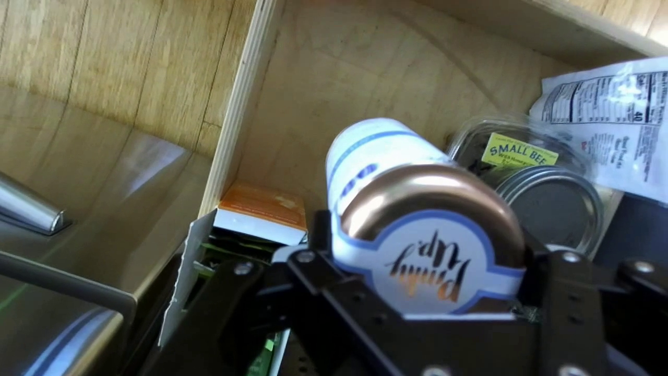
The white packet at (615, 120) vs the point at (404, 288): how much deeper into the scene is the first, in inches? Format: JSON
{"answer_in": 6.7}
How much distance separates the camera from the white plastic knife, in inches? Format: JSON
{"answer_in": null}
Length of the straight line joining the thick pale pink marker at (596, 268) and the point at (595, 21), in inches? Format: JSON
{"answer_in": null}
